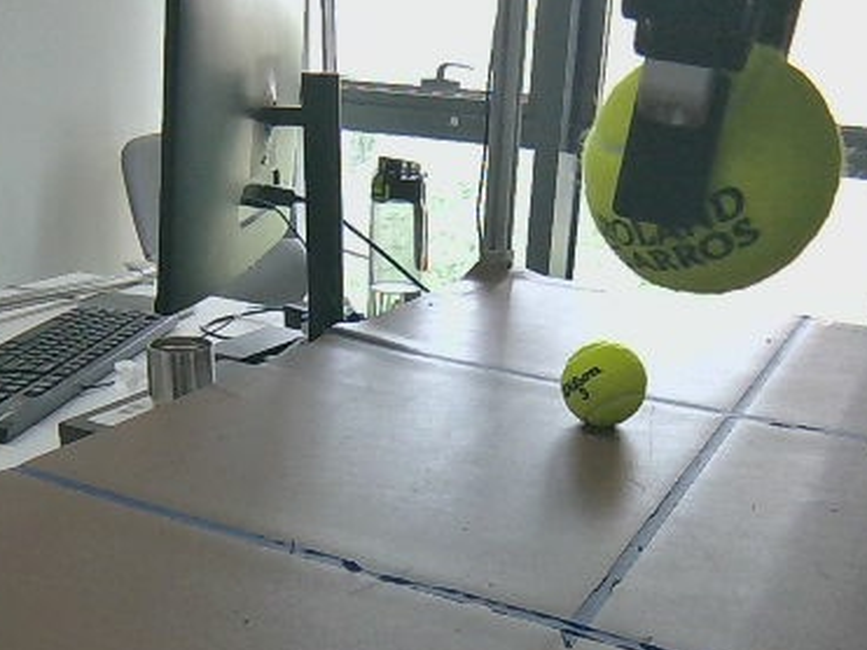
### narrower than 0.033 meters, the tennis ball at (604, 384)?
No

